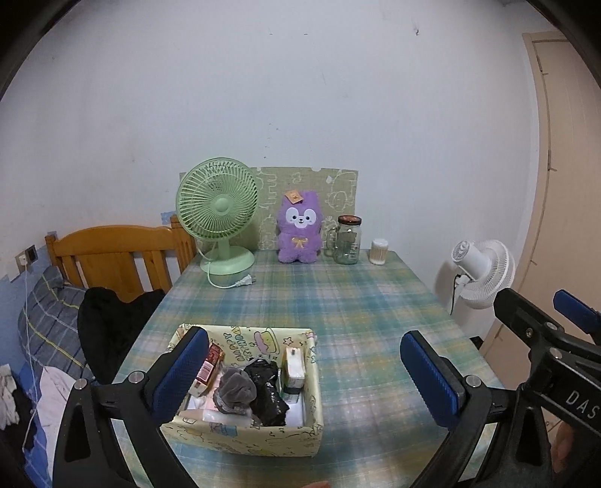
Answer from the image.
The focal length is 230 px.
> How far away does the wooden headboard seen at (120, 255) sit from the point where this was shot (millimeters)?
Roughly 720 millimeters.
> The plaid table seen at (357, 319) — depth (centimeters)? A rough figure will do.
Roughly 48 centimeters.
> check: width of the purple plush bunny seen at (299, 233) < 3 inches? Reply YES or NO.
NO.
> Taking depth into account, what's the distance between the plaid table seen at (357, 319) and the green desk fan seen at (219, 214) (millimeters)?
Roughly 396 millimeters.
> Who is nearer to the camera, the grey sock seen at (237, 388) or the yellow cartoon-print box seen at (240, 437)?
The yellow cartoon-print box.
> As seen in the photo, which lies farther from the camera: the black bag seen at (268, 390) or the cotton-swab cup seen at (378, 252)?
The cotton-swab cup.
